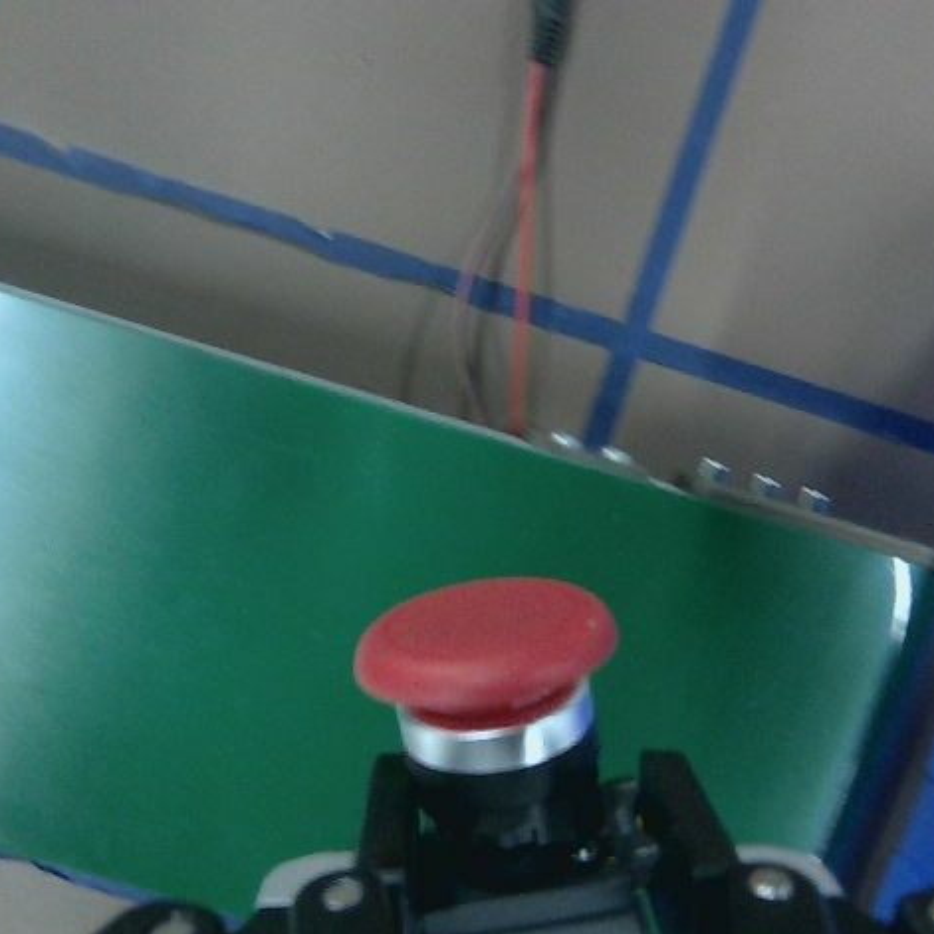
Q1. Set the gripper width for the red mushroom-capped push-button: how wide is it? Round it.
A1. 4 centimetres.

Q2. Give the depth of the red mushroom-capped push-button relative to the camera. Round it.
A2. 14 centimetres.

